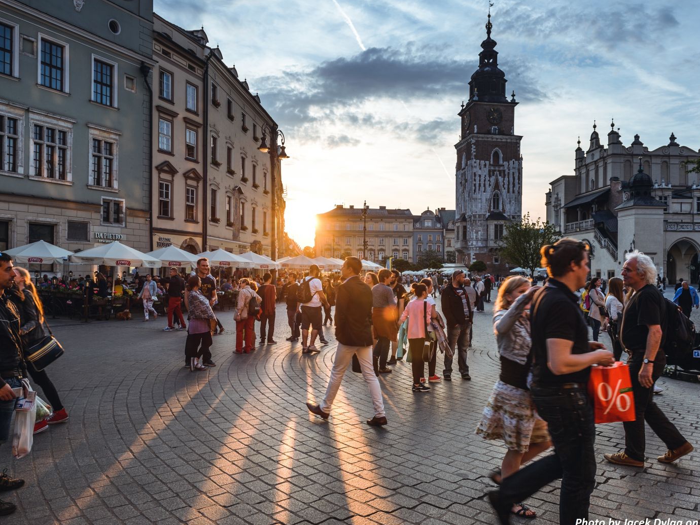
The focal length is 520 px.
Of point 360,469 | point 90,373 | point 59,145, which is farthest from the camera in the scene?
point 59,145

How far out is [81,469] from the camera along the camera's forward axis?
4.77 meters

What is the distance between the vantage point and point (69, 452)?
17.1ft

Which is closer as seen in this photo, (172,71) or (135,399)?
(135,399)

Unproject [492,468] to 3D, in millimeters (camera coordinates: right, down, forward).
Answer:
(1371, 1981, 5048)

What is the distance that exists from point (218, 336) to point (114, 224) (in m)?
14.2

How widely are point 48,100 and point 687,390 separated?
25800 mm

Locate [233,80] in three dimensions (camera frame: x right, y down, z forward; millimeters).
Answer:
(-8449, -13132, 37843)

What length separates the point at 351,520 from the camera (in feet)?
12.9

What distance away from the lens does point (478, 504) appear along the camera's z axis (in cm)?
424

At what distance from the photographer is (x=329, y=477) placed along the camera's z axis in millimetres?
4756

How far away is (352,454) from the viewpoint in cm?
536

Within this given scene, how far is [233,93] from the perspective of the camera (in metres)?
38.9

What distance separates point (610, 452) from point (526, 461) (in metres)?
1.97

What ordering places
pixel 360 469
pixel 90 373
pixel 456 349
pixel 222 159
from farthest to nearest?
pixel 222 159
pixel 456 349
pixel 90 373
pixel 360 469

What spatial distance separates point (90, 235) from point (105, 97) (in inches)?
278

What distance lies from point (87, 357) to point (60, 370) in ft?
4.52

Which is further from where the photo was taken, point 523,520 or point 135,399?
point 135,399

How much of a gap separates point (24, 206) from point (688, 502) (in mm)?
24786

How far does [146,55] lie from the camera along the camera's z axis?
27909mm

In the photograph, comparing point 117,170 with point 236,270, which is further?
point 236,270

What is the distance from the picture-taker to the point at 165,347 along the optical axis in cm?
1253

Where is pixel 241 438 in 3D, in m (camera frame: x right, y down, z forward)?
(-1.19, 1.94, 5.76)
